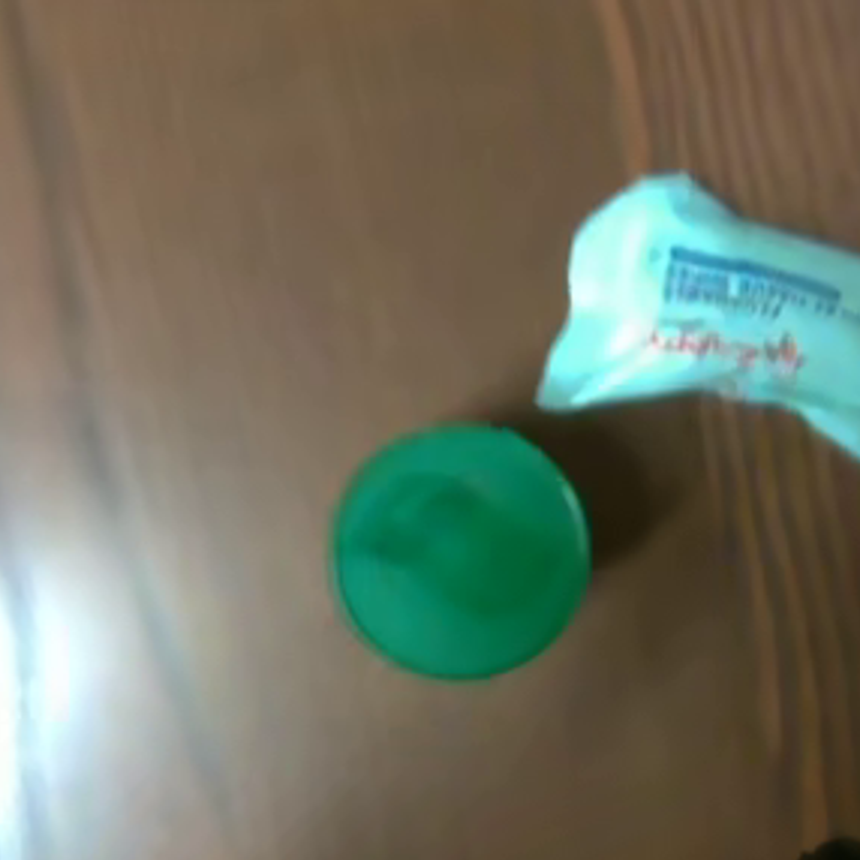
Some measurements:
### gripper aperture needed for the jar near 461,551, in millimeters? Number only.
64

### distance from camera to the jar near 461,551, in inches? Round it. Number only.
10

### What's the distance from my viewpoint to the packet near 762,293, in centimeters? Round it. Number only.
27

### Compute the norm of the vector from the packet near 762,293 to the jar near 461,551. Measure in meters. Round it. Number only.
0.12

